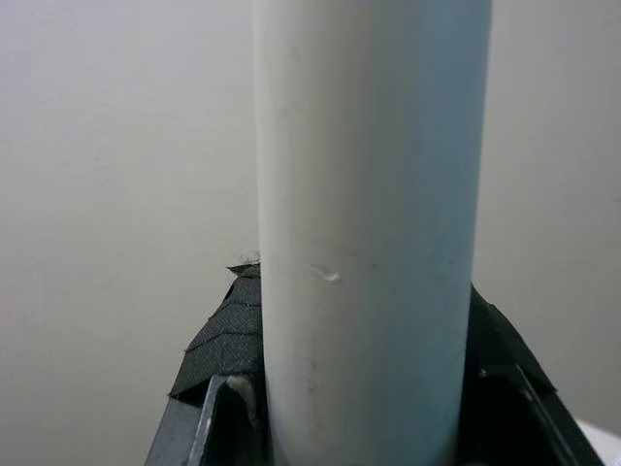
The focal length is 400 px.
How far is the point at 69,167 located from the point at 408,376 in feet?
1.618

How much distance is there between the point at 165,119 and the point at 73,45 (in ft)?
0.411

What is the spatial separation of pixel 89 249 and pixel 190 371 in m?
0.457

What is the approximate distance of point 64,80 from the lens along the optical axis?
0.438 metres

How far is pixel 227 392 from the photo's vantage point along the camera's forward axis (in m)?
0.060

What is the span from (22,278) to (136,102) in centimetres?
24.3

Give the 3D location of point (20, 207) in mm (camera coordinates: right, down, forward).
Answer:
(-327, -30, 454)

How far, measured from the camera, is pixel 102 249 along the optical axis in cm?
45.8

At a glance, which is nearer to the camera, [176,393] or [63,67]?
[176,393]

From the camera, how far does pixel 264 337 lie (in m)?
0.064

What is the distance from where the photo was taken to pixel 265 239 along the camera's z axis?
0.199ft

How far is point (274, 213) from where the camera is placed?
0.059m

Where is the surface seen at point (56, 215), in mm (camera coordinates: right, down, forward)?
(-287, -21, 455)

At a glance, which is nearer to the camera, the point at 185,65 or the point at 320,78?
the point at 320,78

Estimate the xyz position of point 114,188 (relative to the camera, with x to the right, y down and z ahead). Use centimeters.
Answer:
(-21.9, -5.0, 45.2)

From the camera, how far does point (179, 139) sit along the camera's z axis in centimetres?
44.6

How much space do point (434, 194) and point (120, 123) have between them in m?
0.463

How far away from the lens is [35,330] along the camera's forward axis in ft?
1.537

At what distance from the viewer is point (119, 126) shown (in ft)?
1.457

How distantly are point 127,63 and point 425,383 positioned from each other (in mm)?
481

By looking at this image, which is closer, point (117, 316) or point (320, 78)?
point (320, 78)
